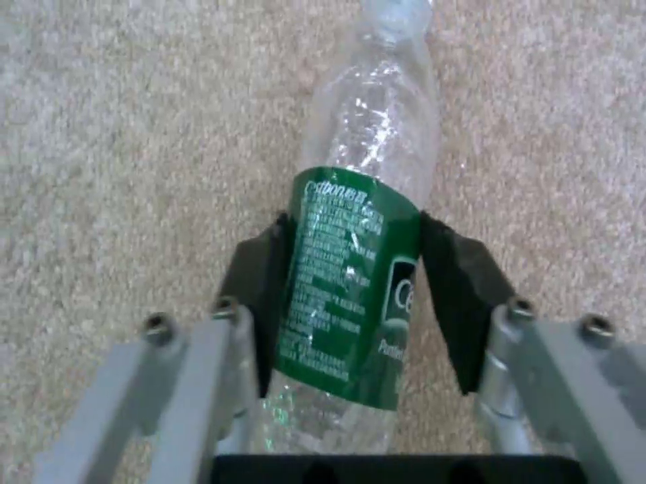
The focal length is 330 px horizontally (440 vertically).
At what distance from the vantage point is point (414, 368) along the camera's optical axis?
158mm

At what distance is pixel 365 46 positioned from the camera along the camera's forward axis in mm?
142

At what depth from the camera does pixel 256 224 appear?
15.5 cm

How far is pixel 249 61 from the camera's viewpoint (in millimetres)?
166

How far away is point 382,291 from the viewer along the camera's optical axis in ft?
0.386

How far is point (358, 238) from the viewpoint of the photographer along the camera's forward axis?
117mm

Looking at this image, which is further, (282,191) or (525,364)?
(282,191)

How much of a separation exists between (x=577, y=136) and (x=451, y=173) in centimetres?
7.4

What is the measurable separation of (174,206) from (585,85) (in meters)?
0.221

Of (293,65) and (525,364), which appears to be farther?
(293,65)

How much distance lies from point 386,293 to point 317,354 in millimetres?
30

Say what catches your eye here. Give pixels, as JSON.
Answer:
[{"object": "clear bottle", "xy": [352, 269]}]

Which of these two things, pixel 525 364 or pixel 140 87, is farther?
pixel 140 87

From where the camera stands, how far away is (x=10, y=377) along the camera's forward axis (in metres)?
0.140

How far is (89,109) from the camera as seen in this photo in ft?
0.515

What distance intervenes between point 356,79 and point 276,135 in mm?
47

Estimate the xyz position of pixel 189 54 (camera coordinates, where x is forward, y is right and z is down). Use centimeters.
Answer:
(16.4, -6.8, -7.1)

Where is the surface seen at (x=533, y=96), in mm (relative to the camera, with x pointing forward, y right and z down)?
(174, 112, -59)
